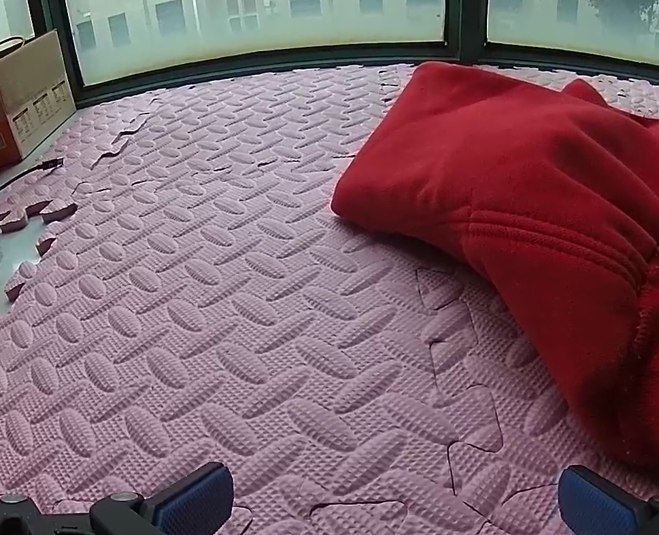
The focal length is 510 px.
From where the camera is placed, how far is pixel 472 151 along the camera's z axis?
0.764 feet

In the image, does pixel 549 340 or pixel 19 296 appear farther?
pixel 19 296

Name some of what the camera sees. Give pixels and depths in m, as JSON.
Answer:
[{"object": "crumpled red sweatshirt", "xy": [558, 221], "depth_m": 0.180}, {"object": "pink foam mat", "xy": [231, 303], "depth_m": 0.263}]

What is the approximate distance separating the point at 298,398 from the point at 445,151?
0.146 meters

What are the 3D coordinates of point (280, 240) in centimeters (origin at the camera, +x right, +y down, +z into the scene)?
(-3.0, -1.7, 30.5)

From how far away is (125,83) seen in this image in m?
0.698

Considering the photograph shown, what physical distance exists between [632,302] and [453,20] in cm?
57.8

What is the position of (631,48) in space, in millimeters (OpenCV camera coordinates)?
(435, -354, 617)

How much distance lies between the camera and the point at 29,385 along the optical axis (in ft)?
0.757

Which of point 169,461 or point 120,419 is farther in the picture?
point 120,419

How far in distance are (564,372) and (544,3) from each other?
25.08 inches

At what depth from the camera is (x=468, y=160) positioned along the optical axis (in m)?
0.229

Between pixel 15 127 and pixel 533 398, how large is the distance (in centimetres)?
64.9

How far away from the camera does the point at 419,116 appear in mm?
326

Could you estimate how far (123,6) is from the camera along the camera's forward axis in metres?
0.641

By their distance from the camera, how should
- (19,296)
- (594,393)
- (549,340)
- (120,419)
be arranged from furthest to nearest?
1. (19,296)
2. (120,419)
3. (549,340)
4. (594,393)

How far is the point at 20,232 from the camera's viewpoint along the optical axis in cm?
40.1

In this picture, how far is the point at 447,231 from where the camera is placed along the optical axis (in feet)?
0.774
